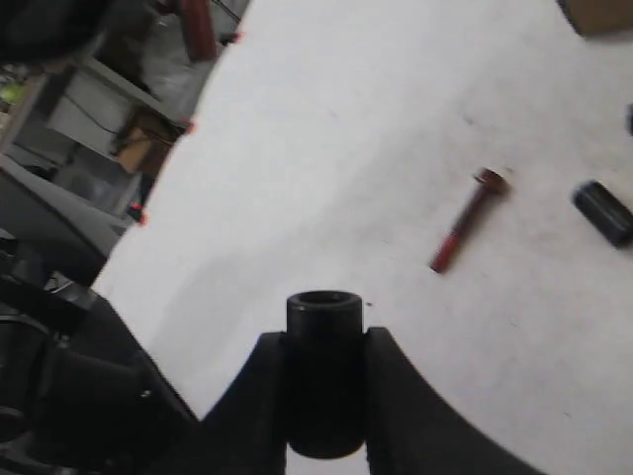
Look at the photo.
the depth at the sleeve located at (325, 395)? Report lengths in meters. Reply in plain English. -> In camera coordinates, the sleeve located at (325, 395) has a depth of 0.101 m.
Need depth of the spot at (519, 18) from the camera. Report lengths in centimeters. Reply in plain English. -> The depth of the spot at (519, 18) is 27.4 cm.
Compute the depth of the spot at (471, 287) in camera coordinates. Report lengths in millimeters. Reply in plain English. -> From the viewpoint of this photo, the spot at (471, 287) is 247 mm away.
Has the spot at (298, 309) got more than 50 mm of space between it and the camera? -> yes
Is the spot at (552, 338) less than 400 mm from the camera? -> yes
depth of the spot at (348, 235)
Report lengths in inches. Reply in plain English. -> The depth of the spot at (348, 235) is 11.9 in.
